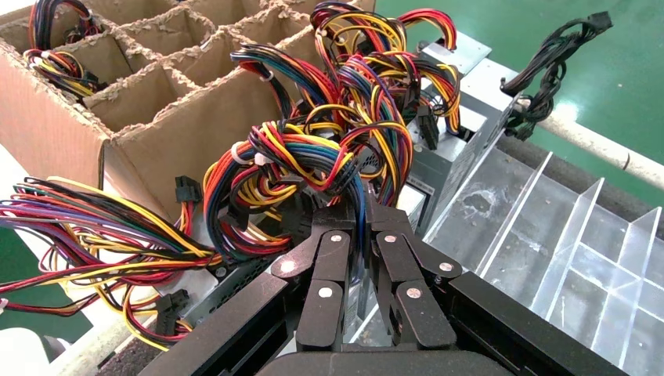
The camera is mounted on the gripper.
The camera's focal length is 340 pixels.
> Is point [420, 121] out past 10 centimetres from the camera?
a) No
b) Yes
b
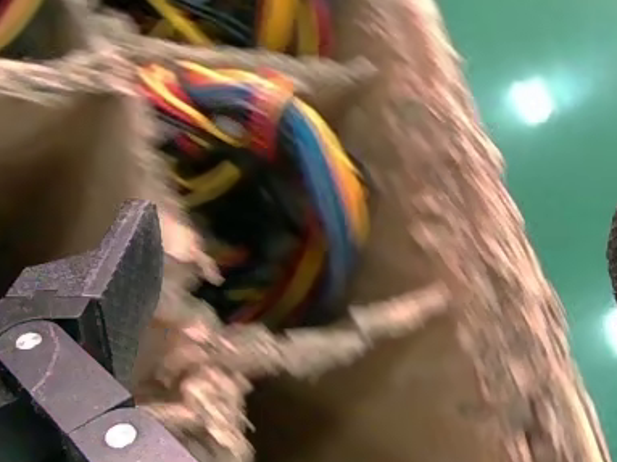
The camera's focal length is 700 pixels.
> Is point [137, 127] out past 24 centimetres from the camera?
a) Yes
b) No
b
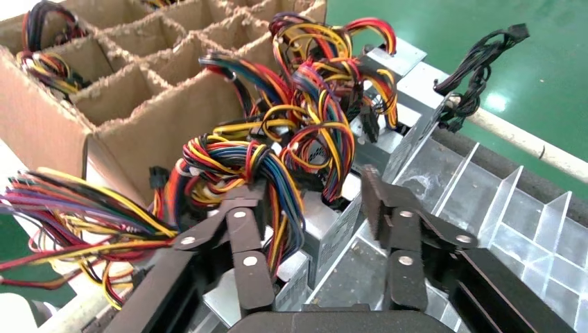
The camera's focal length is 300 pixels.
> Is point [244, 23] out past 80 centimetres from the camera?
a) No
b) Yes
a
